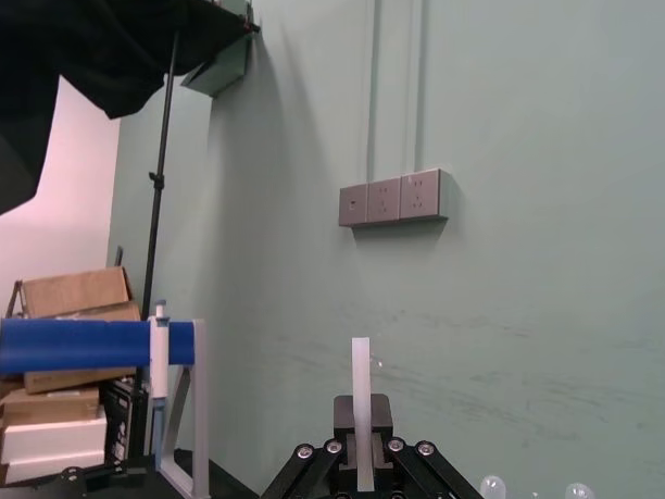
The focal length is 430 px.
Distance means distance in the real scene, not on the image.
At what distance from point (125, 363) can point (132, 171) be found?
2028 mm

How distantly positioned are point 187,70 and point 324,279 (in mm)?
838

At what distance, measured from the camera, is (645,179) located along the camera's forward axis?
57.3cm

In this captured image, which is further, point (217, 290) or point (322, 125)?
point (217, 290)

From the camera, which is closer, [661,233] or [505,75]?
[661,233]

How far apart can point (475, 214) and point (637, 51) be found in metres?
0.322

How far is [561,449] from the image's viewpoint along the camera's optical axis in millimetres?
609

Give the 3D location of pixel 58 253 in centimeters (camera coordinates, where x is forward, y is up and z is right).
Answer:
(240.8, -2.5, -155.1)

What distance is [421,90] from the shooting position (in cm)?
88.6

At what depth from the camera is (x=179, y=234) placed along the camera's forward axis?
1.764 metres

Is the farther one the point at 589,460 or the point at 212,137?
the point at 212,137

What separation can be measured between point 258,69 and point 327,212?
25.90 inches

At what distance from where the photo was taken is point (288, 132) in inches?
48.87

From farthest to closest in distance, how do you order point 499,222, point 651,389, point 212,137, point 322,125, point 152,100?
1. point 152,100
2. point 212,137
3. point 322,125
4. point 499,222
5. point 651,389

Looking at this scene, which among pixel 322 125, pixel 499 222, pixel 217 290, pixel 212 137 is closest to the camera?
pixel 499 222

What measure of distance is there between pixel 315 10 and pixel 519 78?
717 millimetres

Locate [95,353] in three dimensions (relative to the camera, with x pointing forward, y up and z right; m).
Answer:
(0.600, -0.148, -0.336)

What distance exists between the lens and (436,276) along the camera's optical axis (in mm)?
806

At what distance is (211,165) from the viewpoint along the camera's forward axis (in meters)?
1.609

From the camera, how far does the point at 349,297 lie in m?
0.976

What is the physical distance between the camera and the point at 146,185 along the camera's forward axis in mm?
2187

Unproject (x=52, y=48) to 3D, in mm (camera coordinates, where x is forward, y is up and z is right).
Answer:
(1160, 545, -757)

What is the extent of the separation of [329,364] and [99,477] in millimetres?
623
